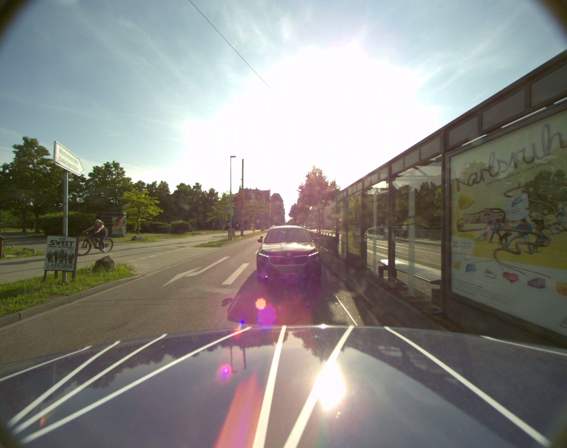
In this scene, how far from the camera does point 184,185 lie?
5198 centimetres

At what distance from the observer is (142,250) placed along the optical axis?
12432 mm

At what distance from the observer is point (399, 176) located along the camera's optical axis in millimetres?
3587

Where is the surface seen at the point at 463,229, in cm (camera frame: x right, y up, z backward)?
(205, -4, -229)

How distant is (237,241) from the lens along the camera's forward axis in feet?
63.4

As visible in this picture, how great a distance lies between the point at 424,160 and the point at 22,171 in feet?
153

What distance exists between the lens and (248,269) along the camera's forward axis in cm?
774

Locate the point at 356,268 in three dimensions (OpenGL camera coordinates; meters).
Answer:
(2.06, -1.21, -5.70)

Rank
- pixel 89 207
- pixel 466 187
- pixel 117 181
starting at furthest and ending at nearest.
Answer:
1. pixel 117 181
2. pixel 89 207
3. pixel 466 187

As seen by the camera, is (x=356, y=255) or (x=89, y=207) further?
(x=89, y=207)

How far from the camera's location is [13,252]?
1033cm

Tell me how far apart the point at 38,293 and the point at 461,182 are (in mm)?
8309

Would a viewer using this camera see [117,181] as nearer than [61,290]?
No

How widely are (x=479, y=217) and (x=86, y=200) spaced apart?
49.7 meters

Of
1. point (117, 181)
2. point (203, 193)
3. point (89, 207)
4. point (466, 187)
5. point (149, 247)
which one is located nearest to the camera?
point (466, 187)

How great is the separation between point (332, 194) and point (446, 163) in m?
12.9

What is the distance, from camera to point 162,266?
8.35 metres

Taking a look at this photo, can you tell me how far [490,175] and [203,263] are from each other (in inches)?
379

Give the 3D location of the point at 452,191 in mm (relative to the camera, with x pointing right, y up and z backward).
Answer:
(2051, 425, -2434)

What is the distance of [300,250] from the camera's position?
555 cm

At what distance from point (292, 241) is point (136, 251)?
401 inches

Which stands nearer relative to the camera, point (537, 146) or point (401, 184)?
point (537, 146)

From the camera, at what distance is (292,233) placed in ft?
21.5
